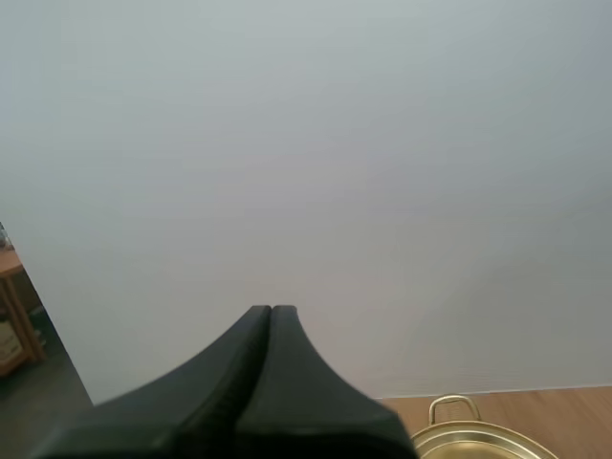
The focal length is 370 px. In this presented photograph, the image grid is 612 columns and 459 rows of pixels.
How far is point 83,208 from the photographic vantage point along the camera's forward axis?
47.8cm

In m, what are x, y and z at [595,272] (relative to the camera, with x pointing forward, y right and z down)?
(0.442, 0.339, 0.052)

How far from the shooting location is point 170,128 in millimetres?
430

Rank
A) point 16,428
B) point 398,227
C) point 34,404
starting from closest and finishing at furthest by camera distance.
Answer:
1. point 398,227
2. point 16,428
3. point 34,404

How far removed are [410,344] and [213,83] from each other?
1.347 ft

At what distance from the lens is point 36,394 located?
6.466 feet

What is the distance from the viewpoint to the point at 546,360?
1.608ft

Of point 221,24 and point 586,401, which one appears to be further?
point 586,401

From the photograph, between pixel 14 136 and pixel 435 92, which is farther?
pixel 14 136

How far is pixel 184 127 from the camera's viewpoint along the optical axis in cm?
42.8

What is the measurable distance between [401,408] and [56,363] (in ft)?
8.068

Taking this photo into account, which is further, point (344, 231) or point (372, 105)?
point (344, 231)

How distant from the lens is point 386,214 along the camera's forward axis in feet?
1.456

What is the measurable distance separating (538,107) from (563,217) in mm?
131

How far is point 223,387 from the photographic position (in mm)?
67

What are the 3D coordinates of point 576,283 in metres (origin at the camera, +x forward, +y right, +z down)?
(0.450, 0.322, 0.067)

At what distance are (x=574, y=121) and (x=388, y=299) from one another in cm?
28.8

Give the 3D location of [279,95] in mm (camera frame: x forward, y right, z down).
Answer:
(406, -36, -146)

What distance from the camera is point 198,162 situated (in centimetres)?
44.1

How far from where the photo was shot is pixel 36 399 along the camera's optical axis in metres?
1.934

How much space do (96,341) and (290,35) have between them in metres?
0.510

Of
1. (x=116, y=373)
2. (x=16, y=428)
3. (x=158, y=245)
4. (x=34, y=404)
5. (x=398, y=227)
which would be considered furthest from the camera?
(x=34, y=404)

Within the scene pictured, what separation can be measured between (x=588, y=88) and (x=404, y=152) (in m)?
0.194
